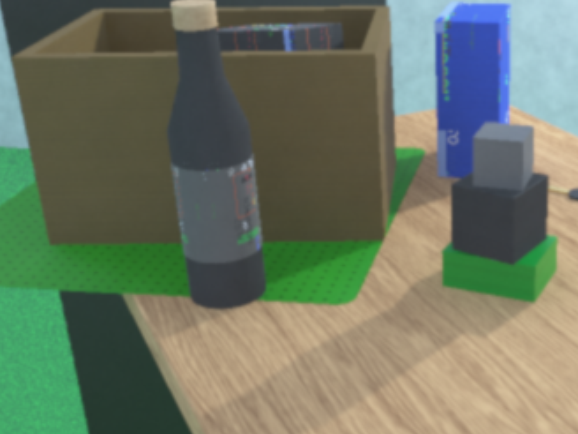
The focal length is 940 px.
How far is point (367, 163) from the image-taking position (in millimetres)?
816

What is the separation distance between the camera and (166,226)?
0.871 metres

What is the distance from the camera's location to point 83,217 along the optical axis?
2.888 ft

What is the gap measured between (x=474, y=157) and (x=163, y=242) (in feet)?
1.025

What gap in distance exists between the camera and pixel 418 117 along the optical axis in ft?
3.841

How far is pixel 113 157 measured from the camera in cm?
85.2

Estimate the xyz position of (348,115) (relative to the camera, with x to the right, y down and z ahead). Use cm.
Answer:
(5.1, -8.6, 80.2)

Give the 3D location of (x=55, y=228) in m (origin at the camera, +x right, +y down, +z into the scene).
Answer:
(-0.203, 0.010, 0.889)

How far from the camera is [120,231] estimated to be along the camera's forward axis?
88.0 cm

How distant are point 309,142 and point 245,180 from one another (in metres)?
0.111

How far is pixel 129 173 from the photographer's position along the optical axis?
0.856 metres

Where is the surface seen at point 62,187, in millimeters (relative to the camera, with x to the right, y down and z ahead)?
(-193, -25, 871)

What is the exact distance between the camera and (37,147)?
0.859 metres

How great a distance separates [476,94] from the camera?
0.929 m
